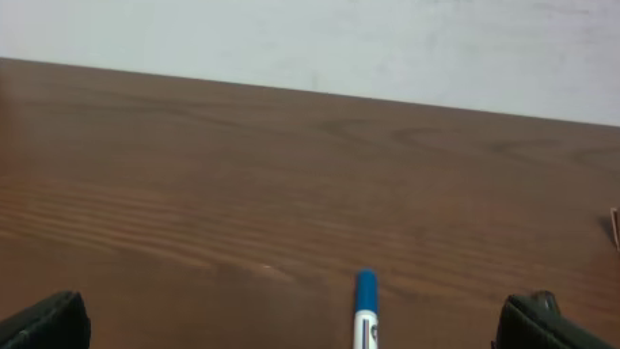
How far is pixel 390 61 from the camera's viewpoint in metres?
0.594

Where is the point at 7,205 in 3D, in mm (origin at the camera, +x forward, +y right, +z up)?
(373, -267, -28)

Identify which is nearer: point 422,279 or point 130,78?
point 422,279

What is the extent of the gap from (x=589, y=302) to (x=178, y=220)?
325 mm

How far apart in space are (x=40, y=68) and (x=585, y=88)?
0.776m

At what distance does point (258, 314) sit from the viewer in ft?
0.979

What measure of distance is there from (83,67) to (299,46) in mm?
345

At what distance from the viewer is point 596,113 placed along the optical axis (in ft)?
1.952

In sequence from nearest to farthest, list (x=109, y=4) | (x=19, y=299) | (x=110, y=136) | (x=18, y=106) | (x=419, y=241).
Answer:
(x=19, y=299) → (x=419, y=241) → (x=110, y=136) → (x=18, y=106) → (x=109, y=4)

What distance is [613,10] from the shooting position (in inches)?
20.67

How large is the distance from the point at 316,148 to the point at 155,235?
20.9cm

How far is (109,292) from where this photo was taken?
304 millimetres

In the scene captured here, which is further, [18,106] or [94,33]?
[94,33]

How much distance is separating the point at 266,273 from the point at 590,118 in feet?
1.671

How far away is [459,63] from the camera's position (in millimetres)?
583

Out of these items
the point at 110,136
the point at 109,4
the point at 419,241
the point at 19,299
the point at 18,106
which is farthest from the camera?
the point at 109,4

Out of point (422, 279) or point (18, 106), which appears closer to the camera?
point (422, 279)

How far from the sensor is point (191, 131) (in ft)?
1.675

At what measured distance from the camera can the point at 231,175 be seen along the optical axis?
0.438 m

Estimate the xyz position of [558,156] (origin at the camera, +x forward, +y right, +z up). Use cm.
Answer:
(51.9, 28.6, 2.1)

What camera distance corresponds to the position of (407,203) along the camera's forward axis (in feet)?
1.377

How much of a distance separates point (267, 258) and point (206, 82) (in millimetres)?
376

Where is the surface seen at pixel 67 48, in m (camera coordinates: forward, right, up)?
(0.659, -0.378, 0.196)
